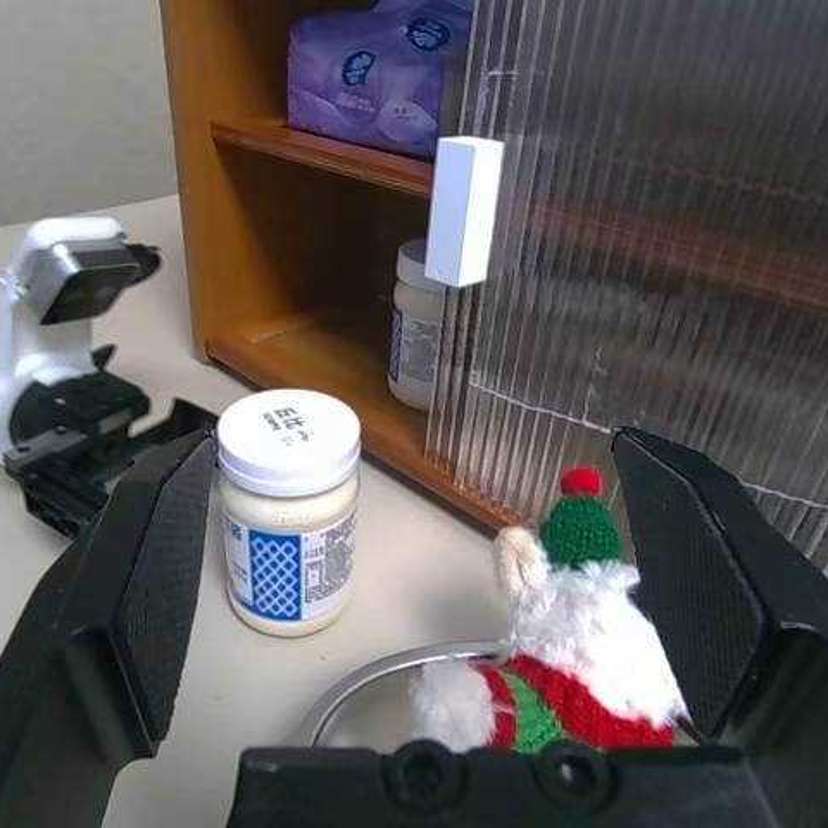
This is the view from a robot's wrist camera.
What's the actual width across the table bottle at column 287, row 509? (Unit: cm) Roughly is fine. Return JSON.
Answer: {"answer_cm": 5}
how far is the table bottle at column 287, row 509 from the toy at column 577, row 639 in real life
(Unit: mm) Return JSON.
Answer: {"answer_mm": 108}
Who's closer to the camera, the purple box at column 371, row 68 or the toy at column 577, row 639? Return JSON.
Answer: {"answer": "toy"}
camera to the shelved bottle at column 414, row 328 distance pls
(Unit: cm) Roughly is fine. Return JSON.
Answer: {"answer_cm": 36}
